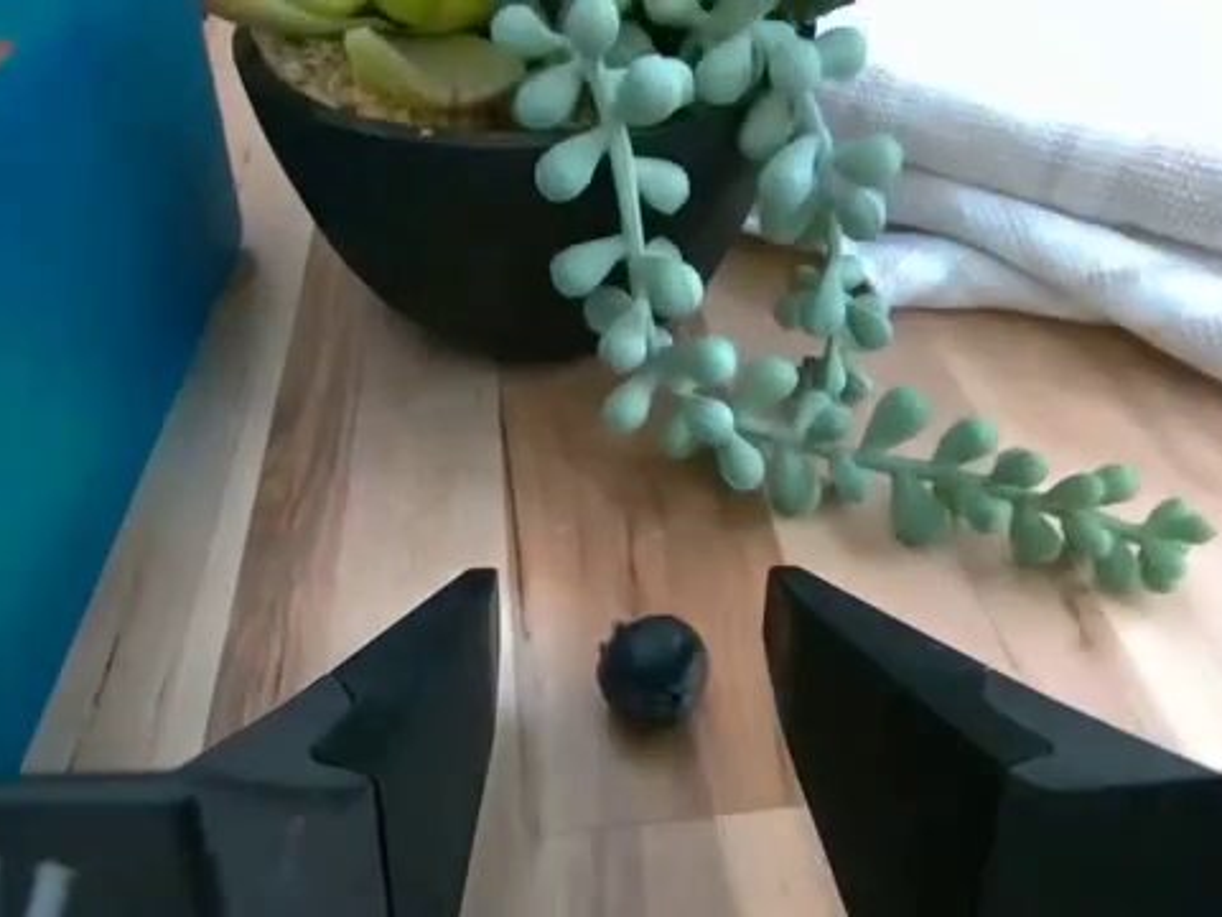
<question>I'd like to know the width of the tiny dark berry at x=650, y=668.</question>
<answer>1.5 cm</answer>
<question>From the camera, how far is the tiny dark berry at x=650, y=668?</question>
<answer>10.7 cm</answer>
